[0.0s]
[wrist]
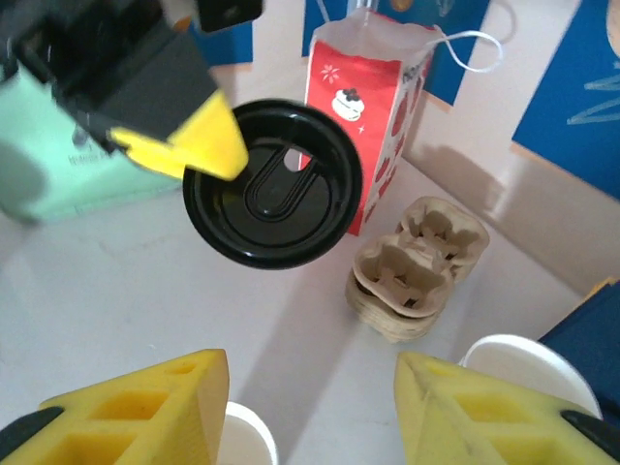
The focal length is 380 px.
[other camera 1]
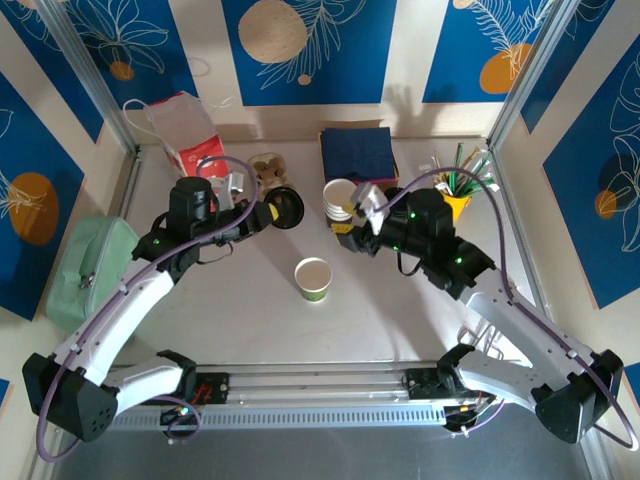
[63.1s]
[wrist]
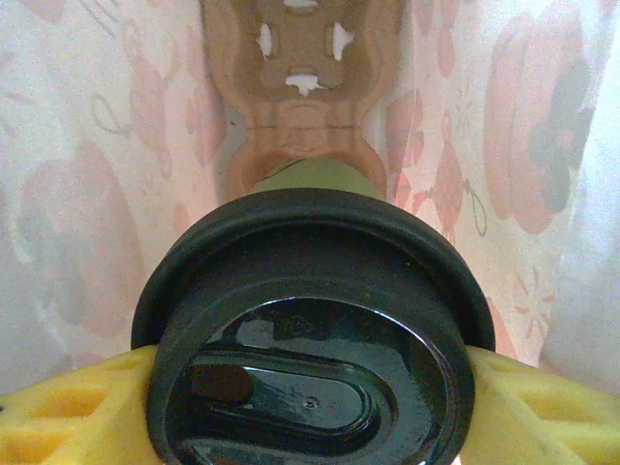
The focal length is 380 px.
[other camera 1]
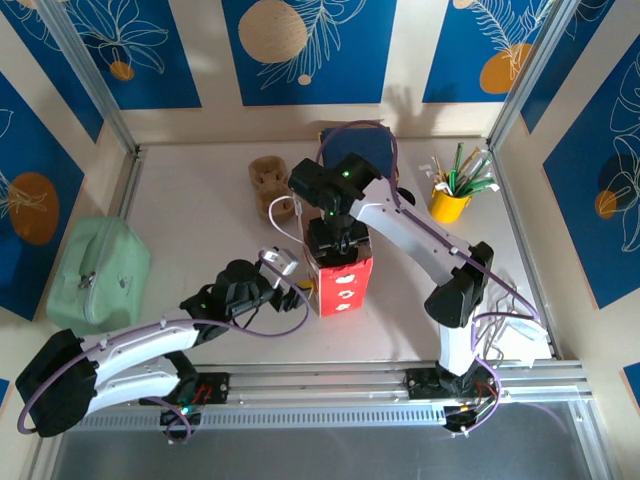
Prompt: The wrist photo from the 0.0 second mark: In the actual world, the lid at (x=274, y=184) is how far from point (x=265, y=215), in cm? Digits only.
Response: 1.8

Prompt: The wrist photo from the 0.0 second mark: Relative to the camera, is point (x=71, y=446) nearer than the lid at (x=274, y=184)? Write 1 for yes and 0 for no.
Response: 1

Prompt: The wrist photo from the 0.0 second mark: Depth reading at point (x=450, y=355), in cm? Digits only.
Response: 44.5

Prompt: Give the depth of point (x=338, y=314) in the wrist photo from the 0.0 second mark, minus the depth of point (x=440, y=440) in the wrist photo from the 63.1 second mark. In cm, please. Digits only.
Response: 39.3

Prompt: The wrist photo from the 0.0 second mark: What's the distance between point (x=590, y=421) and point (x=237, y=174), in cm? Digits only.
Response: 16.8

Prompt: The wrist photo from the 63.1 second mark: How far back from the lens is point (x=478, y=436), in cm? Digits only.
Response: 7.8

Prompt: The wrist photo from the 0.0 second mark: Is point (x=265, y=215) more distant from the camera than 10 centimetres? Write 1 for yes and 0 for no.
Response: 1

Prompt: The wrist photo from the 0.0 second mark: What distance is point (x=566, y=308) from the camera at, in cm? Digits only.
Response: 51.2

